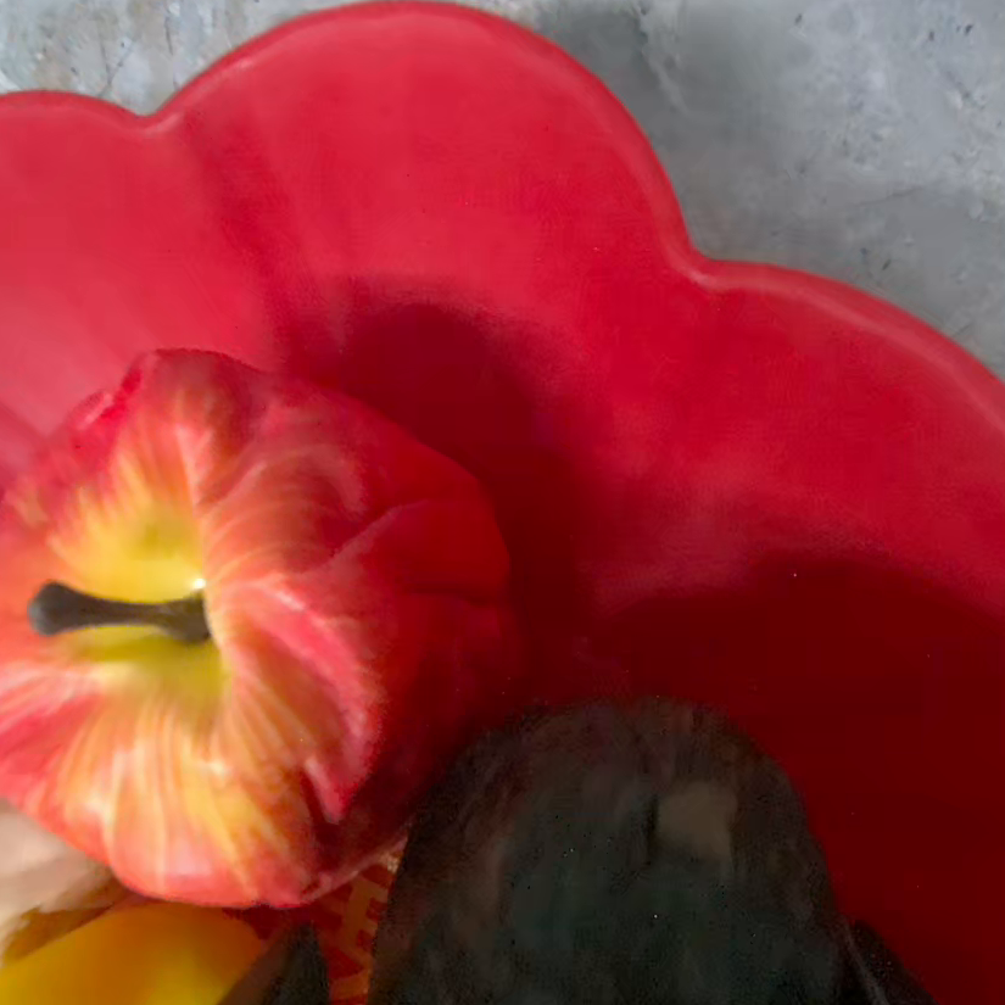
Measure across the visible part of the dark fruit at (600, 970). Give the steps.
True span ~ 4.7 cm
Endpoints: (372, 970), (843, 970)
Span in pixels = 843 - 372 = 471 px
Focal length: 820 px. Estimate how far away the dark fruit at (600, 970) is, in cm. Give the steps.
Depth = focal length * true span / span in pixels = 820 * 4.7 / 471 = 8.2 cm
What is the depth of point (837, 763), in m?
0.112
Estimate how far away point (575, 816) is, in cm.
8.0
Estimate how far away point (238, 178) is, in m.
0.129
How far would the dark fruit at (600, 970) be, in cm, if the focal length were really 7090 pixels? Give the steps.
Depth = focal length * true span / span in pixels = 7090 * 4.7 / 471 = 70.7 cm
